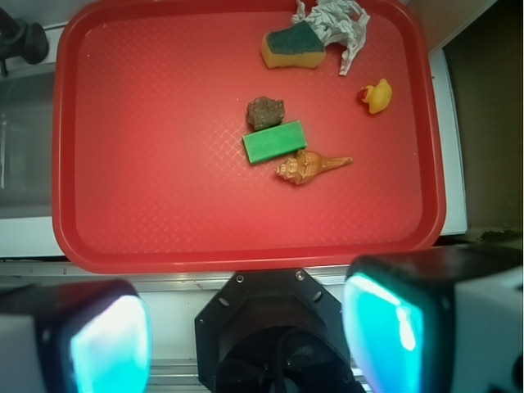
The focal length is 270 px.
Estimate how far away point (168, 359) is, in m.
0.279
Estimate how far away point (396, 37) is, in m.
0.298
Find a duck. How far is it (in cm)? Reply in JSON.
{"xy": [377, 96], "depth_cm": 27.1}
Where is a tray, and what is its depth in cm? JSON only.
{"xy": [148, 164], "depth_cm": 28.8}
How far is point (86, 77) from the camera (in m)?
0.292
